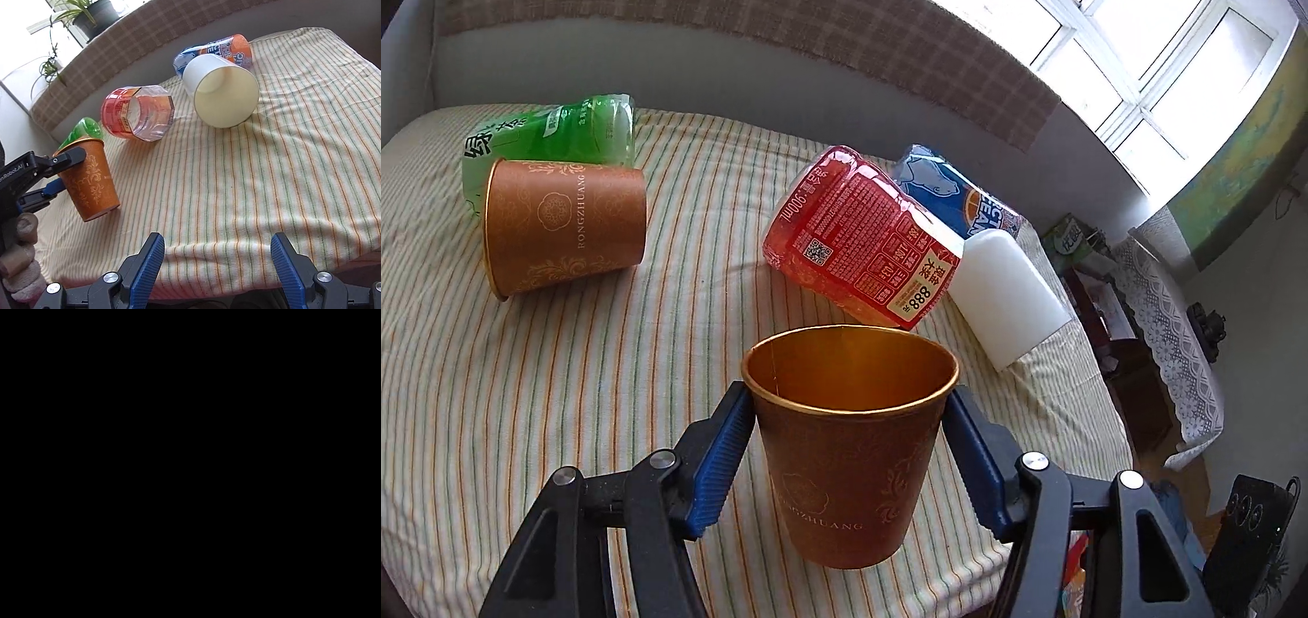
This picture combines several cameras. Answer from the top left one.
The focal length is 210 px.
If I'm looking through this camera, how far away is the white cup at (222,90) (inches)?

8.2 in

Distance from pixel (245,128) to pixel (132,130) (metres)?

0.140 m

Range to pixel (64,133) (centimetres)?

69.2 cm

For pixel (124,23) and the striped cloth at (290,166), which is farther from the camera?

pixel (124,23)

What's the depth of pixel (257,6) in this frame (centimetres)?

40.0 cm

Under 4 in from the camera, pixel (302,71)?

no

